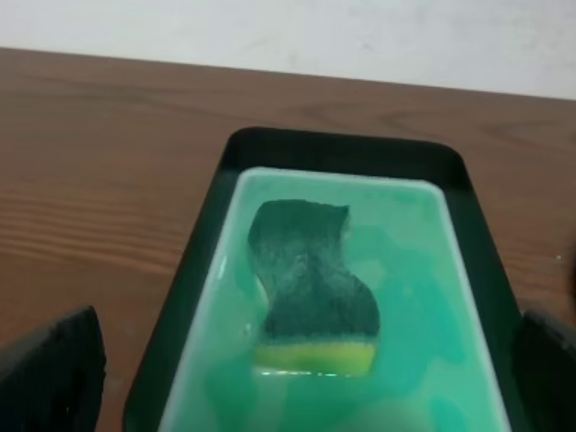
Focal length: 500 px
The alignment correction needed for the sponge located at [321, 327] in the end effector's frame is 0.3 inches to the right and 4.6 inches down.
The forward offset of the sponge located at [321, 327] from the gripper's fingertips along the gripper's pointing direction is 4.7 inches.
